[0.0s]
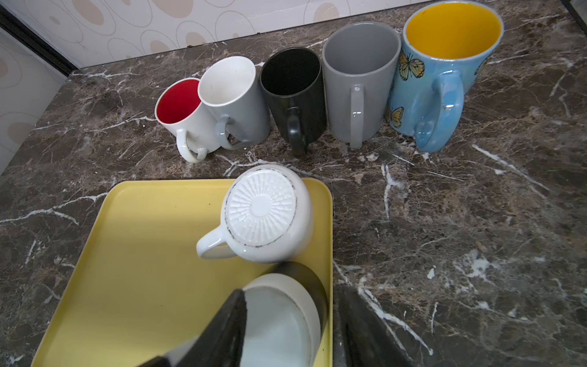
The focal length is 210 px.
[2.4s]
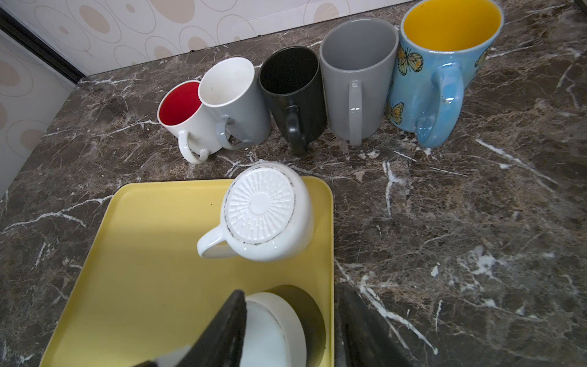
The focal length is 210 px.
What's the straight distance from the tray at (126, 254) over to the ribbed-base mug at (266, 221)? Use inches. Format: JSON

{"result_in": 10.8}

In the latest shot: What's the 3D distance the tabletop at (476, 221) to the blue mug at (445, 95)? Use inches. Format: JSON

{"result_in": 5.4}

